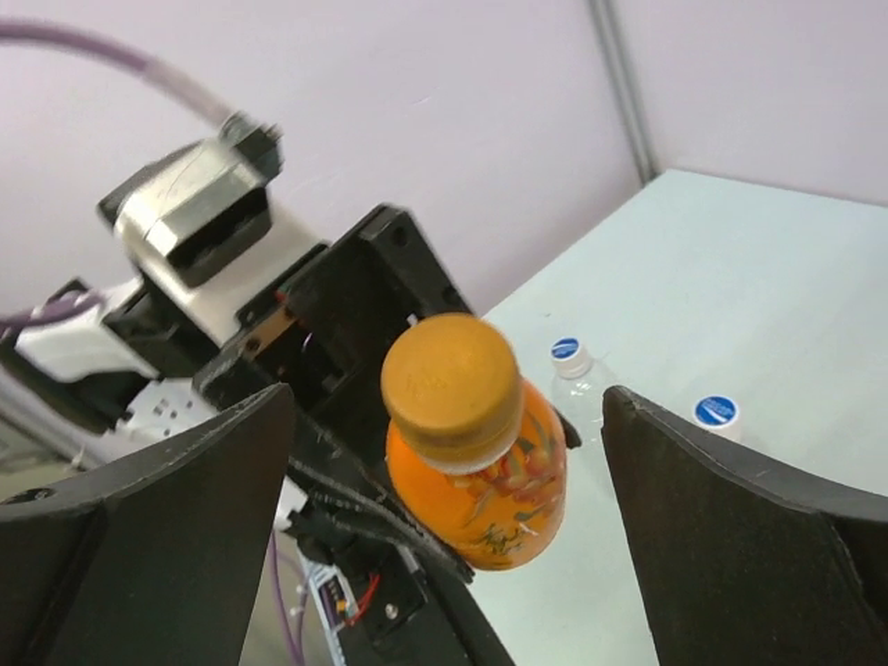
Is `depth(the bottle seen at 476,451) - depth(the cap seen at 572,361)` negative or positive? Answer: negative
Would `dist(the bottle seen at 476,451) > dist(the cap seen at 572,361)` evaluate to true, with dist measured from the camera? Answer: no
